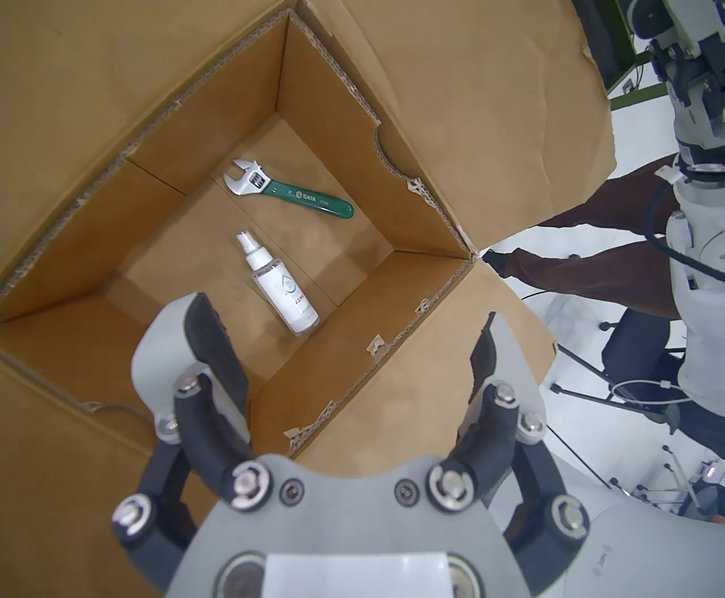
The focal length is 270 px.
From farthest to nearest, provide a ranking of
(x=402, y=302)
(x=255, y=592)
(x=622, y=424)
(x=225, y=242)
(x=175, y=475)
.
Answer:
(x=622, y=424)
(x=225, y=242)
(x=402, y=302)
(x=175, y=475)
(x=255, y=592)

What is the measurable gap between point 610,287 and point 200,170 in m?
0.93

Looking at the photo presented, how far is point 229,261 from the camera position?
0.32 meters

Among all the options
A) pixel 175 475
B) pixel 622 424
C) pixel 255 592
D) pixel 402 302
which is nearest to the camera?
pixel 255 592

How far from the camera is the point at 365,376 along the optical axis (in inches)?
9.01

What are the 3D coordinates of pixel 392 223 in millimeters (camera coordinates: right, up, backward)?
(47, 92, -318)

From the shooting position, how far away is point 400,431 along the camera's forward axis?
22.6cm

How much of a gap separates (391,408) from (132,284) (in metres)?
0.31

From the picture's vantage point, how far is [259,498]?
55 mm

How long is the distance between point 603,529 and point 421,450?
1.110 feet

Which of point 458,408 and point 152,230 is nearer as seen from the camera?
point 458,408

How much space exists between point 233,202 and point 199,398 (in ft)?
0.95

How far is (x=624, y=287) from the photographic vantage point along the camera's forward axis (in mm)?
633

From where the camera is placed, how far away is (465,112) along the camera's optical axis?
0.18m

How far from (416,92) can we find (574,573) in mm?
569

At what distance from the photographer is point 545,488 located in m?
0.07

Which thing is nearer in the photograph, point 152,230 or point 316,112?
point 316,112

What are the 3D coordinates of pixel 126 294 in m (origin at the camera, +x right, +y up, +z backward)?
(-0.253, 0.008, -0.293)

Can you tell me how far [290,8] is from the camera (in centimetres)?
15.8

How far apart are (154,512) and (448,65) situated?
0.26 m

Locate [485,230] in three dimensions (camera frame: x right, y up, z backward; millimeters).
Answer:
(112, 60, -225)

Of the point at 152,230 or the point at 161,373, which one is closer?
the point at 161,373

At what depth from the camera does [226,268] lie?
0.32m
